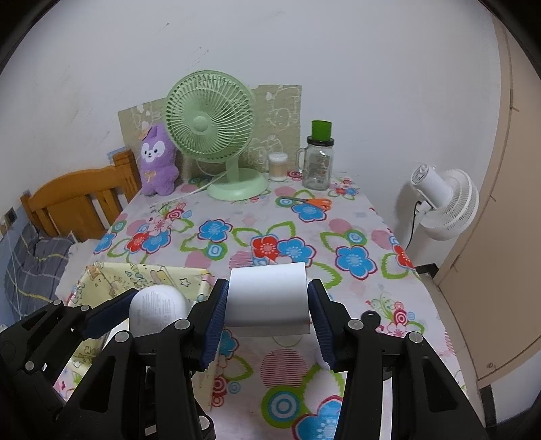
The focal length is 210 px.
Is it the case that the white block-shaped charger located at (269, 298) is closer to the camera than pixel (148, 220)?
Yes.

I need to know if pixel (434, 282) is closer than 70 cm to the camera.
No.

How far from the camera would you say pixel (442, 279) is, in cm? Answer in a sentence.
Seen from the camera, pixel (442, 279) lies at a depth of 100.0 cm.

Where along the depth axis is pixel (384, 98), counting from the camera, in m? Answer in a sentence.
Measured from the camera, pixel (384, 98) is 0.495 m away.

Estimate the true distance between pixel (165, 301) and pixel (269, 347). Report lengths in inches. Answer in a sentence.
The distance of pixel (165, 301) from pixel (269, 347) is about 6.9 in.

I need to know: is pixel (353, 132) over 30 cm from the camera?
Yes.

